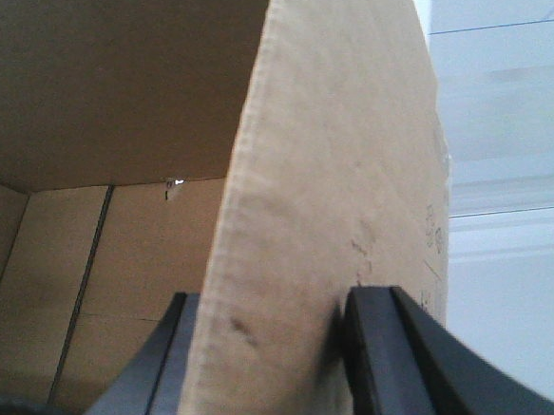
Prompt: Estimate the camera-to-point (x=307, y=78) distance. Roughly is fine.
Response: approx. 10 cm

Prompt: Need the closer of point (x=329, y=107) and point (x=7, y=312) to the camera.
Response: point (x=329, y=107)

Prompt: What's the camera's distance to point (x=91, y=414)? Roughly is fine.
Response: approx. 7 cm

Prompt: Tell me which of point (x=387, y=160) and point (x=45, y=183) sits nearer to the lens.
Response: point (x=387, y=160)

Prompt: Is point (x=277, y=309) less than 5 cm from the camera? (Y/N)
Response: N

